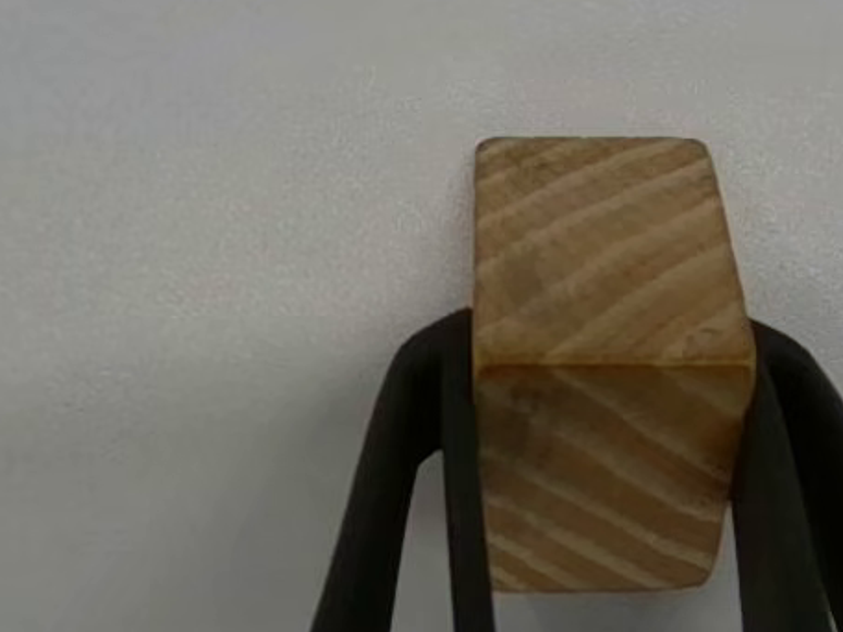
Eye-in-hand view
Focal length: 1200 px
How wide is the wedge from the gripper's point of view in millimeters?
24 millimetres

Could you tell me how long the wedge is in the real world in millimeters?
47 millimetres

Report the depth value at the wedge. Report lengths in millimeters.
101 millimetres

